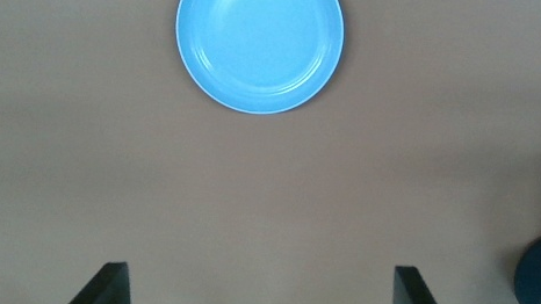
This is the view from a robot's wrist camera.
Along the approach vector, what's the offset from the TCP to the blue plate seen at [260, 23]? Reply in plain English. 39.8 cm.
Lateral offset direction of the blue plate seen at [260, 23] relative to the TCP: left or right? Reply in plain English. Left, I think.
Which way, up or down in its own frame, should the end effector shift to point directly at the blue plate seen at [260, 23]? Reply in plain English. Go up.
